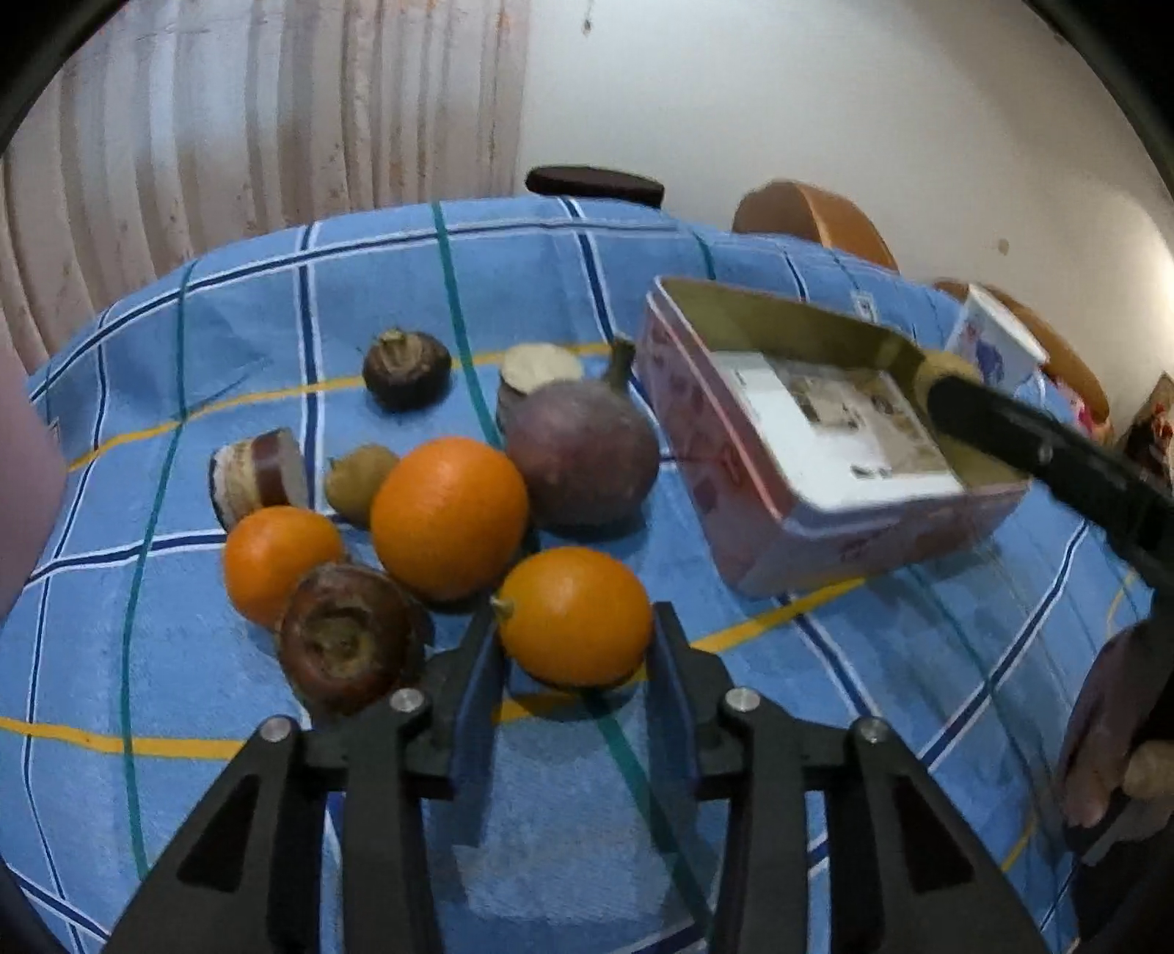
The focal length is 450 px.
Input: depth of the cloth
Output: 16.5 cm
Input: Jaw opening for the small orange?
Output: 3.7 cm
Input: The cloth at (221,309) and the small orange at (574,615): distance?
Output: 23.5 cm
